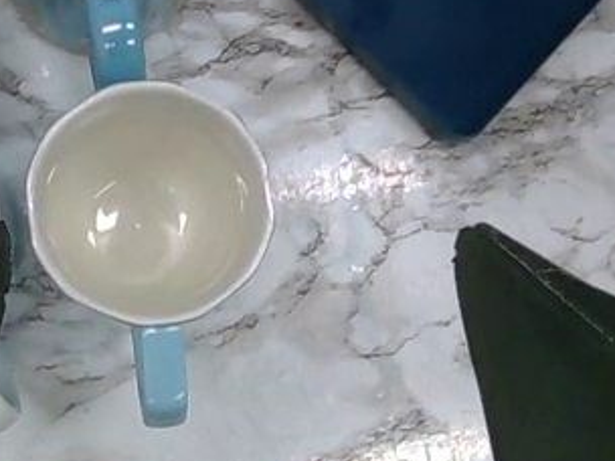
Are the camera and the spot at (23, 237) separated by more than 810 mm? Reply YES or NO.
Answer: NO
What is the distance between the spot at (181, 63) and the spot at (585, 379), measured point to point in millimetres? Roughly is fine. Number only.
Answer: 319
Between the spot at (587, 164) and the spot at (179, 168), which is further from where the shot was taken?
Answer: spot at (587, 164)
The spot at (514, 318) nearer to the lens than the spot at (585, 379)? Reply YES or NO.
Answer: NO
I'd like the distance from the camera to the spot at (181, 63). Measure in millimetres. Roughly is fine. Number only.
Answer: 383
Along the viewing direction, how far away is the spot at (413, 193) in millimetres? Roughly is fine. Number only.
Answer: 410
